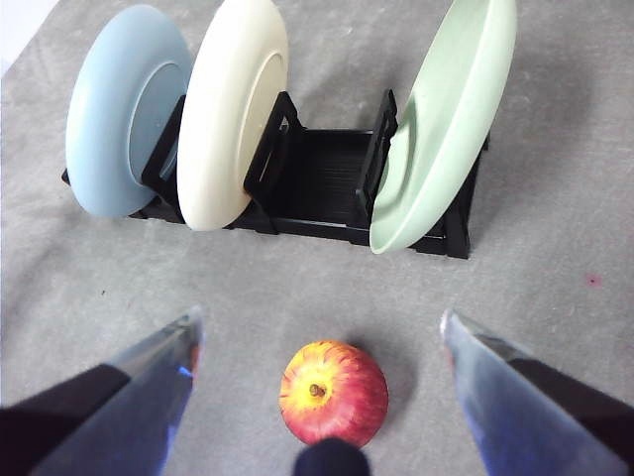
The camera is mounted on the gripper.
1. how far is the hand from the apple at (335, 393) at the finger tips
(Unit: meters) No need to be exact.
0.16 m.
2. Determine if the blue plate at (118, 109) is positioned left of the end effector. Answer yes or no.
Yes.
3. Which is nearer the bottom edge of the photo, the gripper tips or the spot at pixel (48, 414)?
The spot at pixel (48, 414).
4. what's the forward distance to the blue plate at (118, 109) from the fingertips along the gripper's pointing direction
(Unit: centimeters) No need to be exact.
25 cm.
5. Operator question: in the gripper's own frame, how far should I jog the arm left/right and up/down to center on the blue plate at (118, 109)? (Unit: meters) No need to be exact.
Left by 0.16 m; up by 0.04 m.
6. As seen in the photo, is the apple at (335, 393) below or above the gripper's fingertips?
Below.
